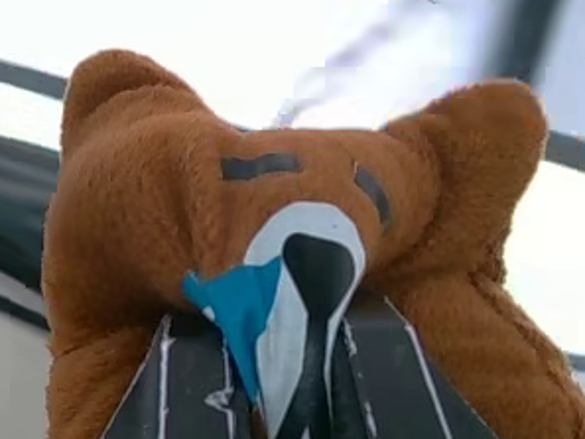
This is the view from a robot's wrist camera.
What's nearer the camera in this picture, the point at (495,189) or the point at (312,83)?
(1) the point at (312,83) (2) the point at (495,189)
(2)
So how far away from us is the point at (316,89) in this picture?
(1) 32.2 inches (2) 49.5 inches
(1)
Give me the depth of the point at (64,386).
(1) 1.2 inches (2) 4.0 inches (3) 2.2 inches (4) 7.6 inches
(2)
